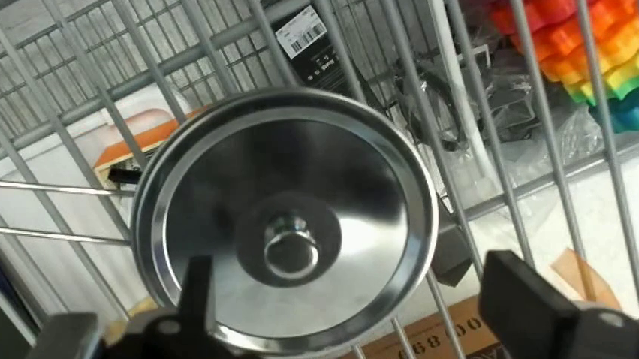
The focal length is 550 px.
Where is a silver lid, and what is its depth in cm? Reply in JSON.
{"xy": [285, 190], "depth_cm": 17.5}
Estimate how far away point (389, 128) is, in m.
0.17
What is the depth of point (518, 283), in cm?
13.8
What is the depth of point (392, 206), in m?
0.17
